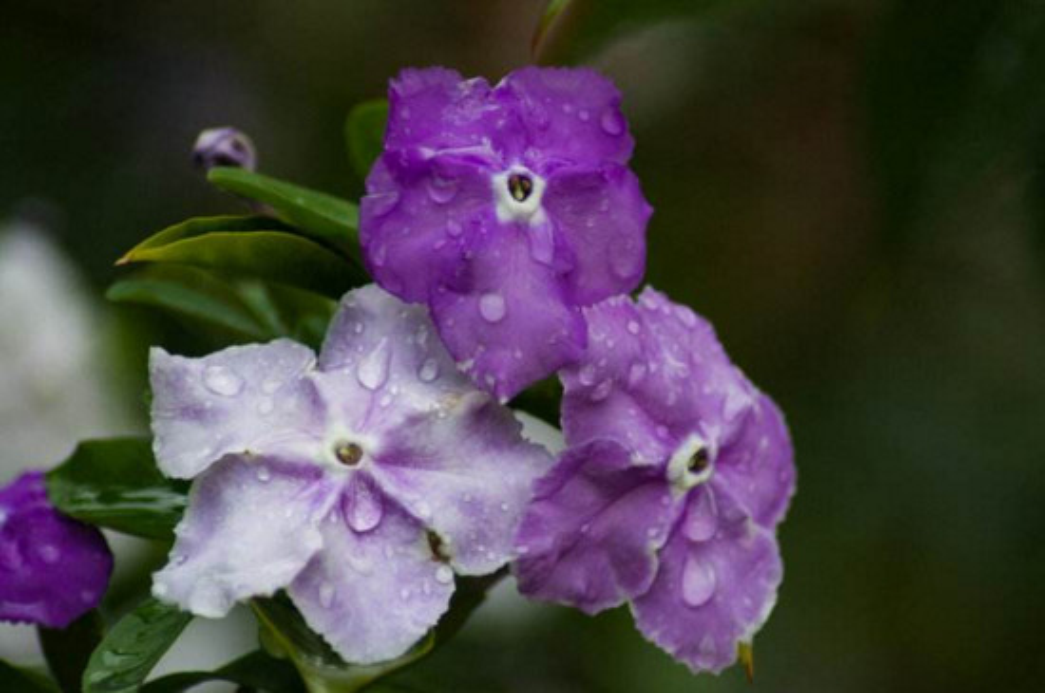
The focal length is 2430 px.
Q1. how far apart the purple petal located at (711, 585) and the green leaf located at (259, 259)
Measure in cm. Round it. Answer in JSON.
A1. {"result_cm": 6}

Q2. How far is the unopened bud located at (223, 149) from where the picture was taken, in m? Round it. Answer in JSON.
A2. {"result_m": 0.27}

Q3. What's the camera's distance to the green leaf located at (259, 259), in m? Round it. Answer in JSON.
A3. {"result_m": 0.25}

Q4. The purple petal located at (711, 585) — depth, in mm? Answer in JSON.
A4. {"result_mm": 245}

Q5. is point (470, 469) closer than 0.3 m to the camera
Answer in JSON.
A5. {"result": true}

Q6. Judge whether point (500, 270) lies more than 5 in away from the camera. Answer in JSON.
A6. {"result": true}

